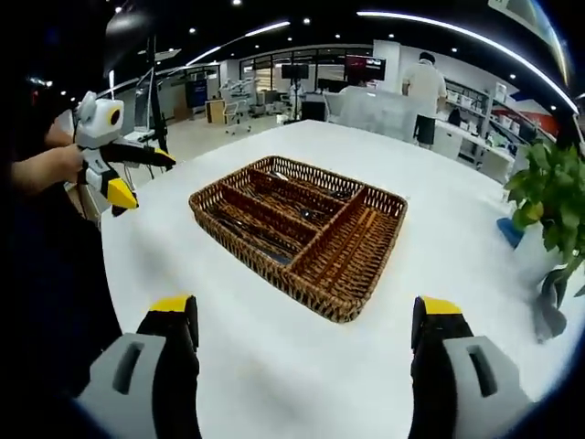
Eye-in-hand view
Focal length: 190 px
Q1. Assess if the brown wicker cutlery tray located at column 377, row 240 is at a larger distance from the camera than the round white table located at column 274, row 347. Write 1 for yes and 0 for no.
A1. 1

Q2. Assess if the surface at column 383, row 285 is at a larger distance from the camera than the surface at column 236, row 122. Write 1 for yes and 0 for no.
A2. 0

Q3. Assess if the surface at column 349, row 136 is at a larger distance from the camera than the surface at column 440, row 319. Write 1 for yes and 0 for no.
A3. 1

